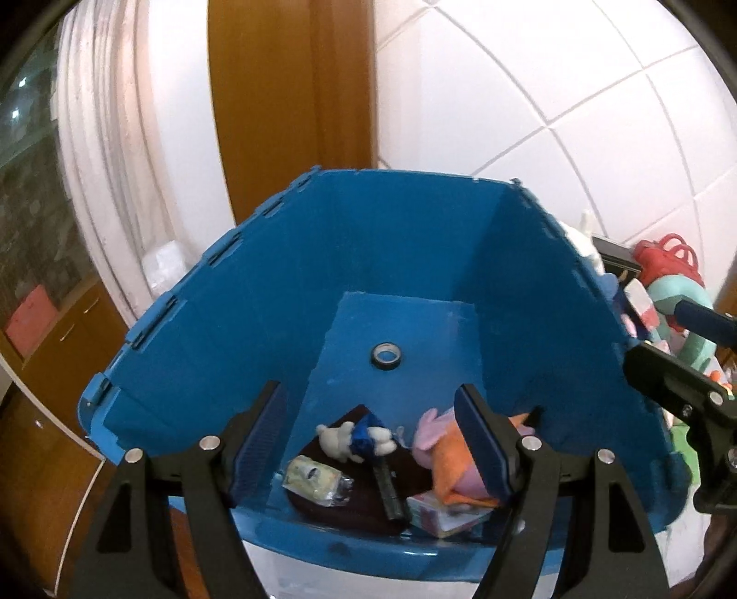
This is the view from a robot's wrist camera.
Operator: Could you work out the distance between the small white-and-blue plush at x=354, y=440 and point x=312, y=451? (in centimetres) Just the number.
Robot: 9.1
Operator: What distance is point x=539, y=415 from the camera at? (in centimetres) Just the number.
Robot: 25.4
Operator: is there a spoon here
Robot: No.
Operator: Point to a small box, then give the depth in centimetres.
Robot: x=437, y=513, 24.0 centimeters
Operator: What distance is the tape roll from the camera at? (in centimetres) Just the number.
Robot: 52.3
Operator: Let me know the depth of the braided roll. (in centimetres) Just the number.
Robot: Can't see any braided roll.
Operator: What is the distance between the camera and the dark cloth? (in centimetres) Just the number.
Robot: 30.3
